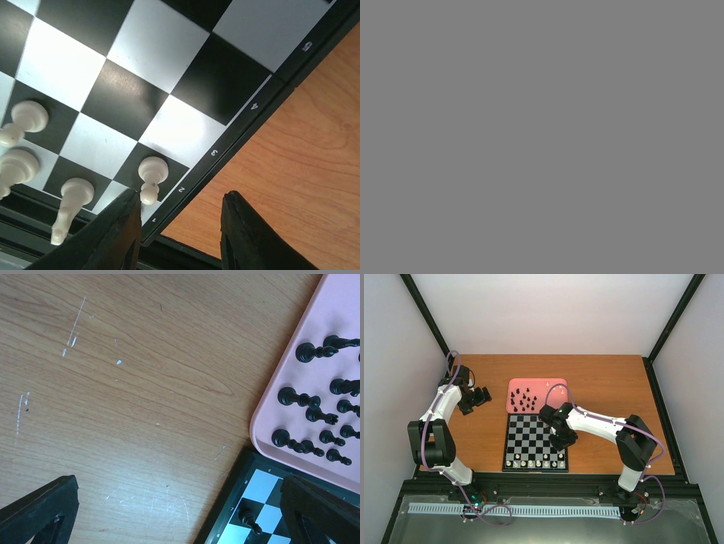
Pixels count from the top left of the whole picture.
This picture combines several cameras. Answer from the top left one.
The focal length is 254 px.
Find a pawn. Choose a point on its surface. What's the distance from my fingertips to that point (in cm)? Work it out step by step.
Where the fingertips would meet: pixel (183, 204), depth ≈ 9.5 cm
Pawn: pixel (151, 176), depth ≈ 12.8 cm
Ahead = object depth - fingertip depth = 12.8 - 9.5 = 3.3 cm
Right of the fingertips ≈ -1.6 cm
Down from the fingertips ≈ -0.3 cm
Straight-line distance = sqrt(ahead^2 + right^2 + down^2) = sqrt(3.3^2 + (-1.6)^2 + (-0.3)^2) = 3.7 cm
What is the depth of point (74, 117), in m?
0.12
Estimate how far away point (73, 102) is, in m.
0.12
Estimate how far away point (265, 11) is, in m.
0.10
